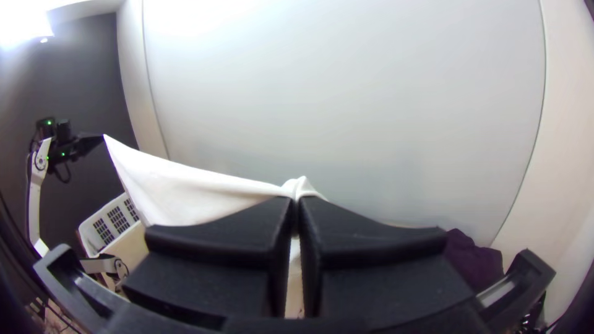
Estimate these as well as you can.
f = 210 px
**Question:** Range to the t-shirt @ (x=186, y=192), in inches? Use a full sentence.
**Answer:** The t-shirt @ (x=186, y=192) is at a depth of 5.1 inches.

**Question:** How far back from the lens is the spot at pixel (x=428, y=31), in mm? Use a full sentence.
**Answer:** The camera sees the spot at pixel (x=428, y=31) at a depth of 459 millimeters.

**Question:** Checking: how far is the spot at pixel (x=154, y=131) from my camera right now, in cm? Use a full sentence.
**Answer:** The range from the camera to the spot at pixel (x=154, y=131) is 123.0 centimeters.

